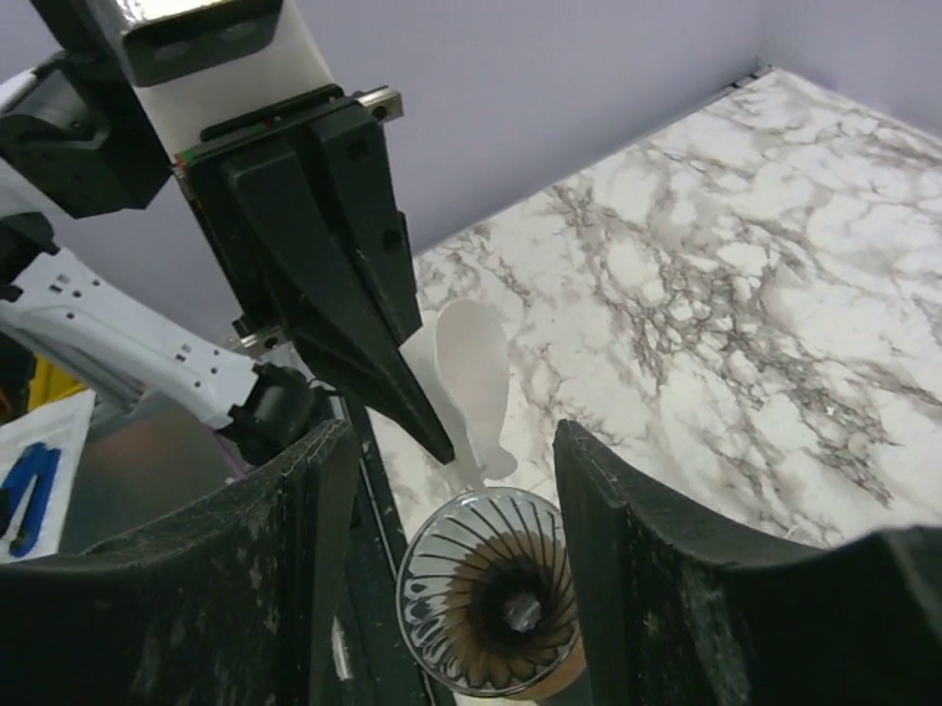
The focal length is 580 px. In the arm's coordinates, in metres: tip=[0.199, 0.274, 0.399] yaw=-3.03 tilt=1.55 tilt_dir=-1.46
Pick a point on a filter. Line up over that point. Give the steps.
Filter: pixel (489, 624)
Spot straight below the gripper: (617, 687)
Gap right in the image ≈ -0.061 m
Gap up in the image ≈ 0.018 m
Image right, in the arm's axes = (cos(yaw), sin(yaw)) = (cos(-3.03), sin(-3.03)) = (-0.994, -0.111)
Image up, in the arm's axes = (-sin(yaw), cos(yaw)) = (0.111, -0.994)
Move = gap right × image right + gap up × image up = -0.061 × (-0.994, -0.111) + 0.018 × (0.111, -0.994) = (0.063, -0.011) m
Goal = tip + move = (0.199, 0.274) + (0.063, -0.011) = (0.262, 0.263) m
Distance to move = √(0.063² + (-0.011)²) = 0.064 m
Already lined up (within 0.02 m)? 0.064 ≥ 0.02, so no
